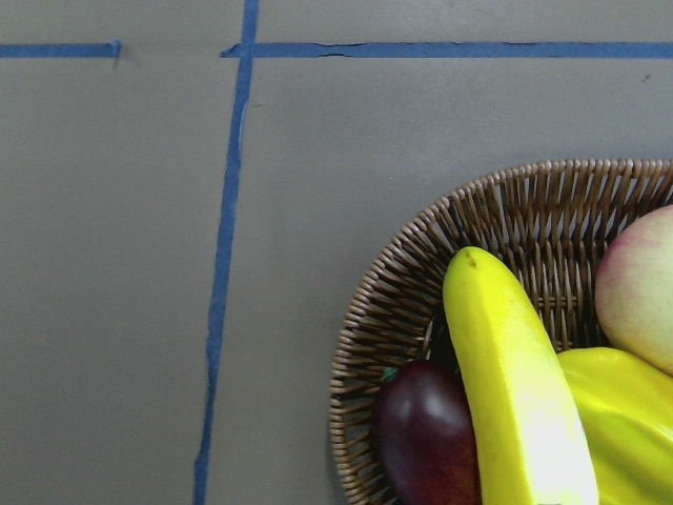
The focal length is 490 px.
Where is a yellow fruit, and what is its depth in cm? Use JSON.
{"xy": [533, 458], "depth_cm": 17.6}
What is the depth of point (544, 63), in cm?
29.0
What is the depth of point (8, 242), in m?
0.318
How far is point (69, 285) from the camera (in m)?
0.309
